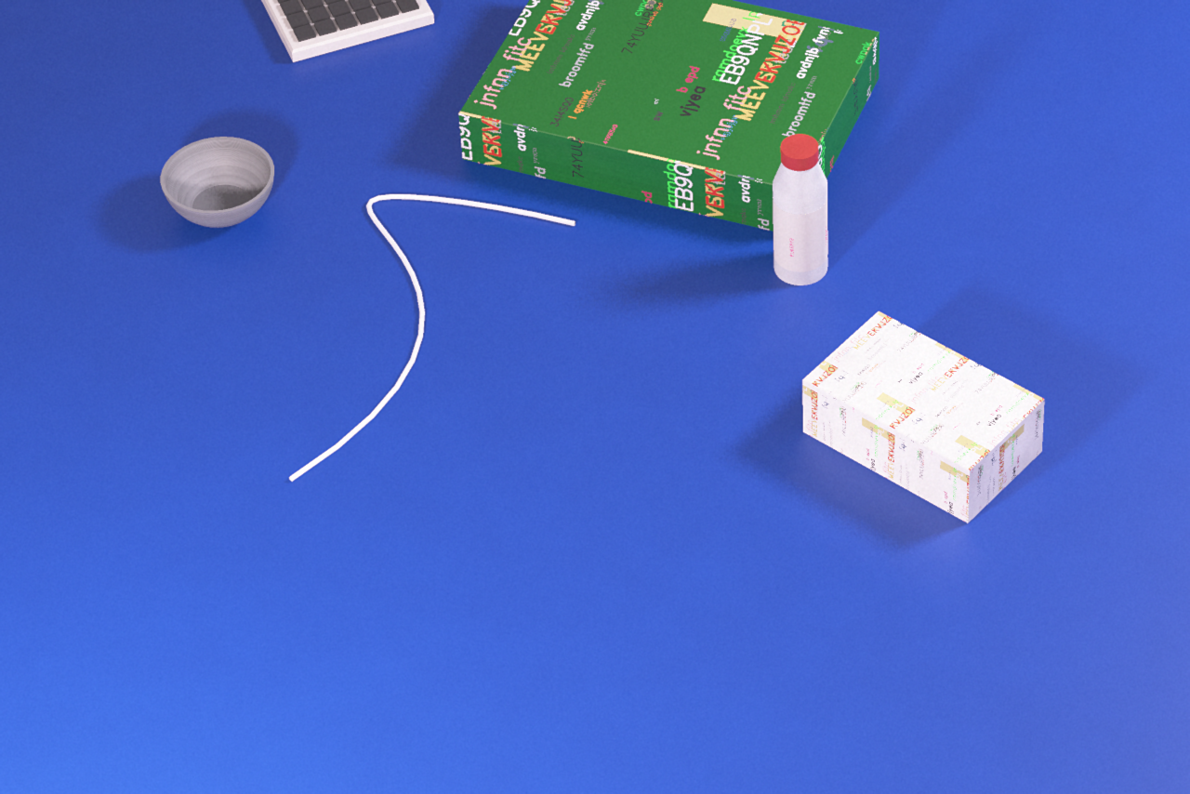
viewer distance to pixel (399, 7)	3.45 m
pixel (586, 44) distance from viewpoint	3.34 m
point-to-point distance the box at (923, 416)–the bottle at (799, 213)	0.23 m
